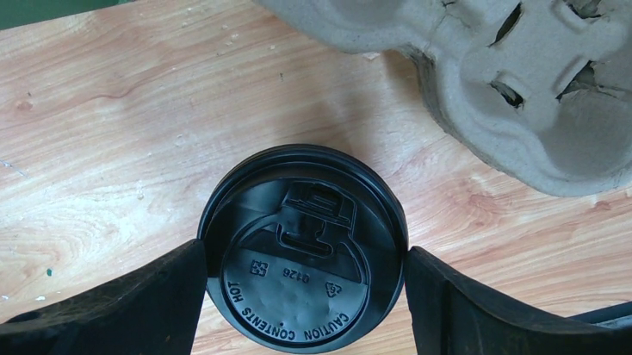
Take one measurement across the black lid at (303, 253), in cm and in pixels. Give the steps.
True span ≈ 8.4 cm
Edges: (303, 145), (303, 352)
Apparent span = 352 - 145 = 207 px
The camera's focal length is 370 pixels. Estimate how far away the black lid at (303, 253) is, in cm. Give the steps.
Distance = focal length * true span / apparent span = 370 * 8.4 / 207 = 15.0 cm
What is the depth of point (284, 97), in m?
0.222
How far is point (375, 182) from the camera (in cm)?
14.0
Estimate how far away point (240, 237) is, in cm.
14.0
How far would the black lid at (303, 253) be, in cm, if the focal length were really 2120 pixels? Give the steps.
Distance = focal length * true span / apparent span = 2120 * 8.4 / 207 = 86.0 cm
